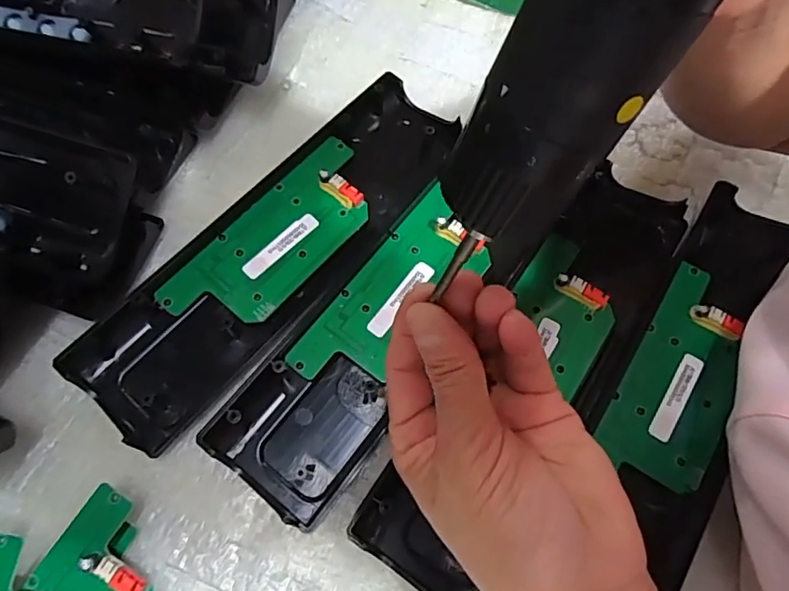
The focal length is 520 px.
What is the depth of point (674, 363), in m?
0.263
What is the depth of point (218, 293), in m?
0.280
